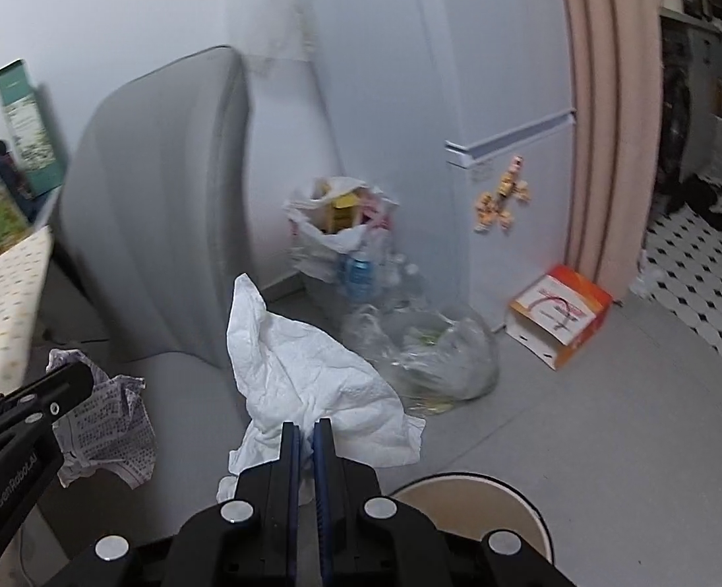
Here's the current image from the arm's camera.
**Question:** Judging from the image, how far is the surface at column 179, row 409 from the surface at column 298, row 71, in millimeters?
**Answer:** 935 millimetres

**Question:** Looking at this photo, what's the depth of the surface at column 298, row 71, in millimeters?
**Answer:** 1013 millimetres

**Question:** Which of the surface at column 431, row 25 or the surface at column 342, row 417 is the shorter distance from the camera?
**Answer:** The surface at column 342, row 417

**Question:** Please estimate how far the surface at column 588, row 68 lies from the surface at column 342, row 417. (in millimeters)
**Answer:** 1049 millimetres

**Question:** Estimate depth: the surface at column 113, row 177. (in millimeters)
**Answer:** 522 millimetres

